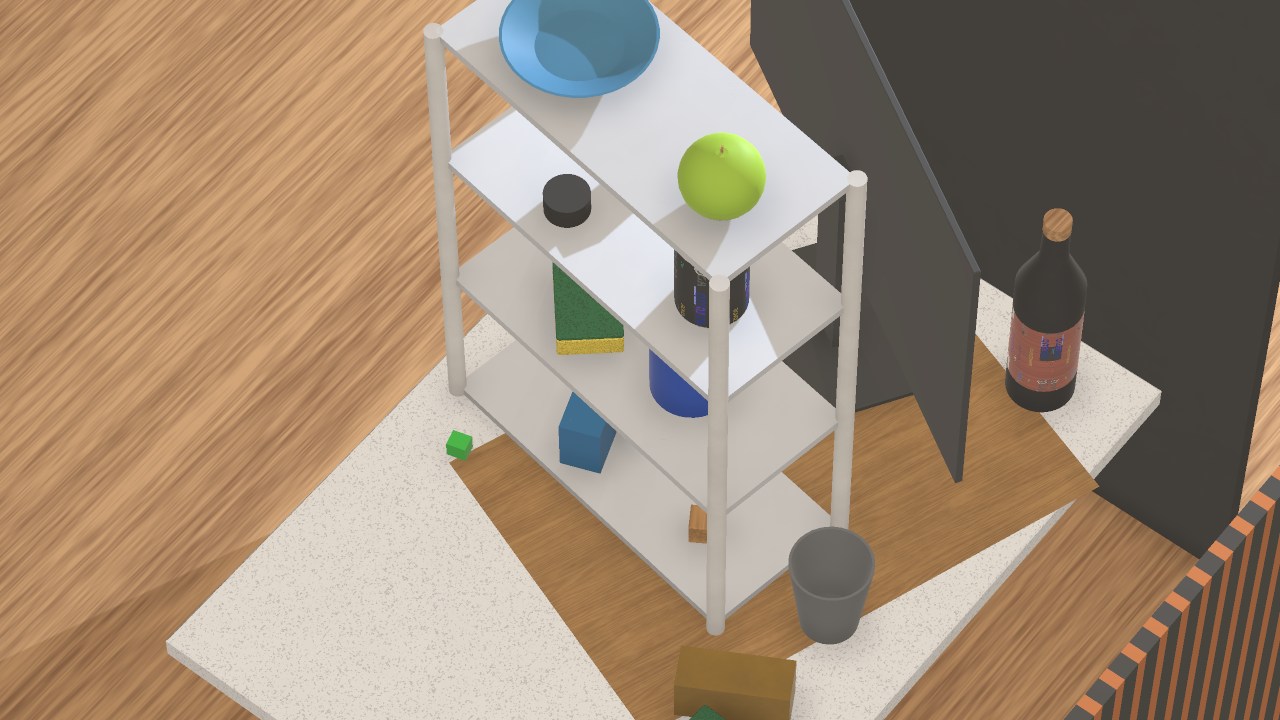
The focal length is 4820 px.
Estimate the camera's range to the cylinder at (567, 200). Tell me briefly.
Its depth is about 4.80 metres.
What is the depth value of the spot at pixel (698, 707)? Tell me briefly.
The depth is 4.96 metres.
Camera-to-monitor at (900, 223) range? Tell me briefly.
About 4.89 metres from the camera.
